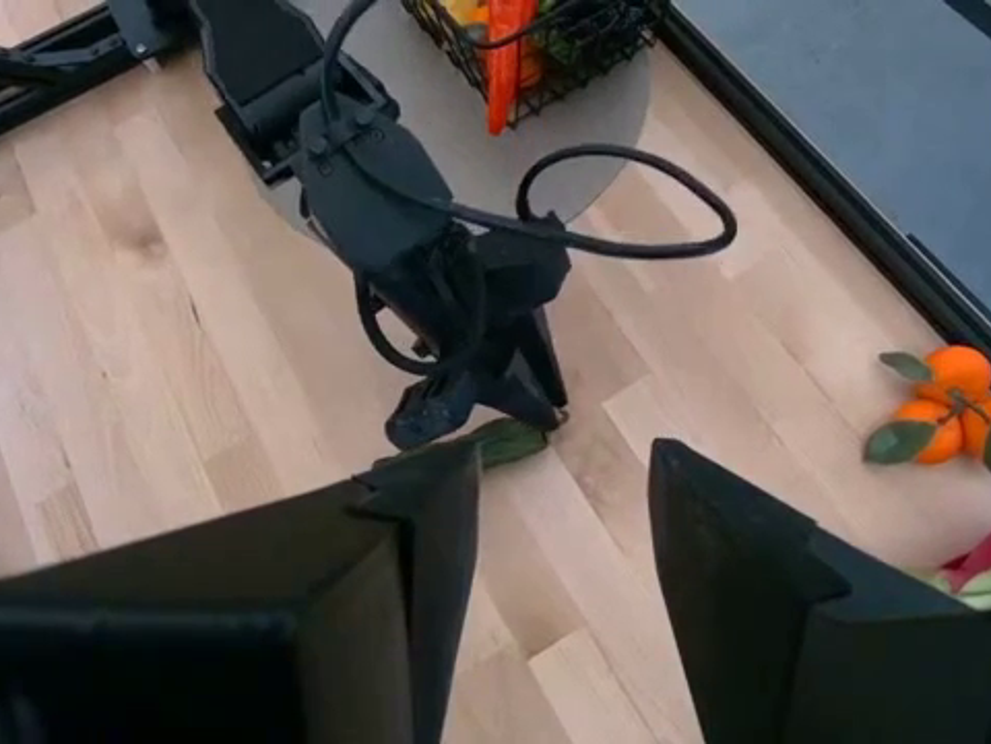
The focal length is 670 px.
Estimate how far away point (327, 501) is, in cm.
7.4
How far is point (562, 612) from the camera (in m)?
0.447
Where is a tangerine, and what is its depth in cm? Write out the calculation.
Position in the image: (932, 412)
Endpoints: (916, 400), (948, 458)
Apparent size = sqrt((948 - 916)^2 + (458 - 400)^2) = 66 px
Actual size: about 4.2 cm
Distance = focal length * actual size / apparent size = 670 * 4.2 / 66 = 42.6 cm
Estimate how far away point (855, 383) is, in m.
0.482
